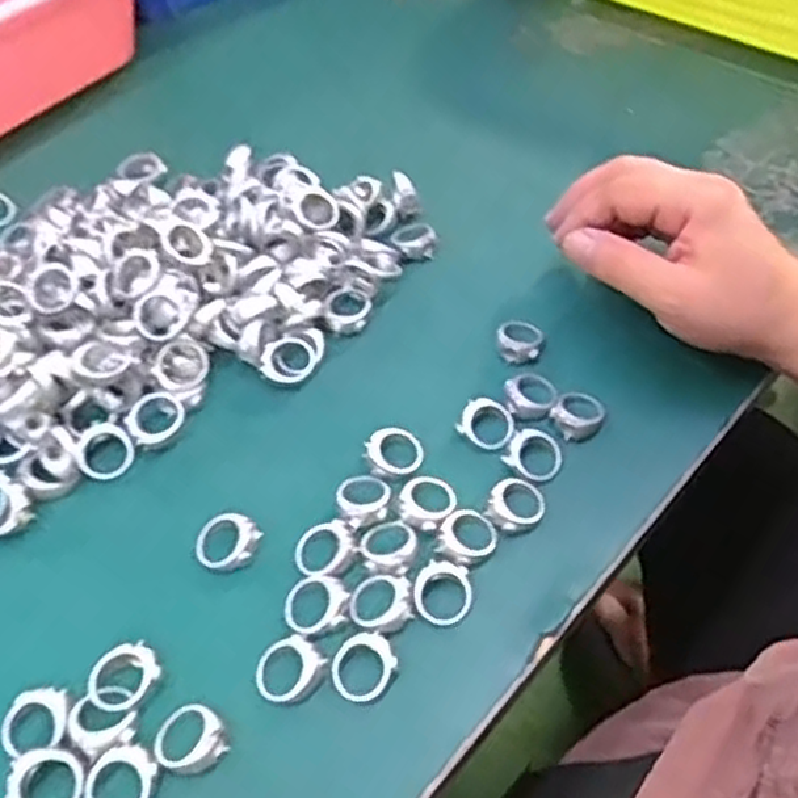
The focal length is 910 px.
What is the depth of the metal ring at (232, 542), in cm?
35.0
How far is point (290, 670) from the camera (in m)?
0.321
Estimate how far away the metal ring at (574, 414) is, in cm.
39.4
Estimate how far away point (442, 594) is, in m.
0.339
